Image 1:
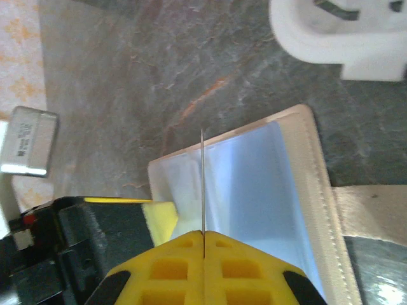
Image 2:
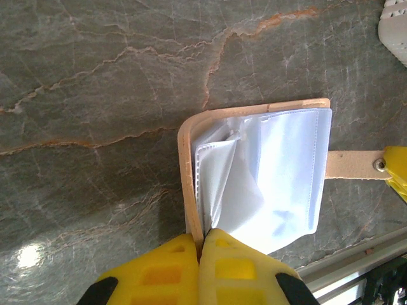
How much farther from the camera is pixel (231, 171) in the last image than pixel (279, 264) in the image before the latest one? 7 centimetres
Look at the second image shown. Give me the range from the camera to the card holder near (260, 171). 15 centimetres
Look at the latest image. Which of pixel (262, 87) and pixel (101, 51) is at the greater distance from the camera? pixel (262, 87)
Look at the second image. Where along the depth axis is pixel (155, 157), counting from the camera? 12 centimetres
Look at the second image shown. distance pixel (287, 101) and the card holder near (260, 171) 5 centimetres
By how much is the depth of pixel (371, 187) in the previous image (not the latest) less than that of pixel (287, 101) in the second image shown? 6 centimetres
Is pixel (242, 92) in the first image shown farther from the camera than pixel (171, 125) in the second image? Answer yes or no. yes
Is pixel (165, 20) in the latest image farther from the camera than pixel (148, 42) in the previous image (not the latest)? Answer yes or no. no
